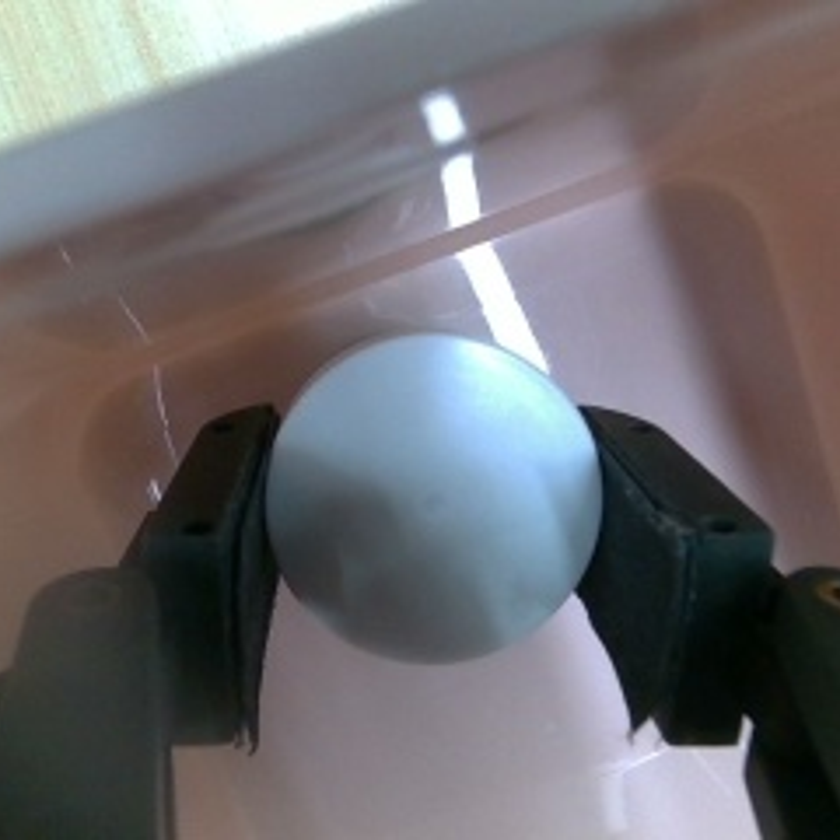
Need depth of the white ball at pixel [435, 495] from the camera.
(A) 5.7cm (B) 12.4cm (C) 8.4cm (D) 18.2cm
(C) 8.4cm
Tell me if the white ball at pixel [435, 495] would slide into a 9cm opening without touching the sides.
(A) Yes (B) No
(A) Yes
